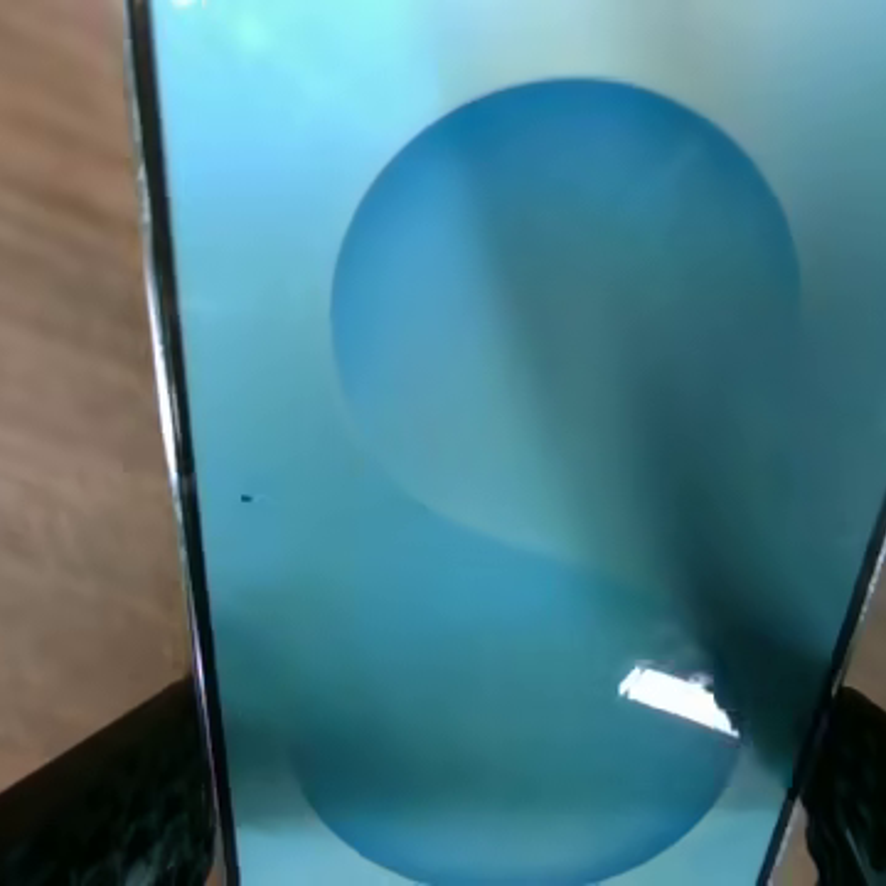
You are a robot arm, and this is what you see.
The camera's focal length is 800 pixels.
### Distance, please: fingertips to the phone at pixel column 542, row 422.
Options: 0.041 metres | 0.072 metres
0.041 metres

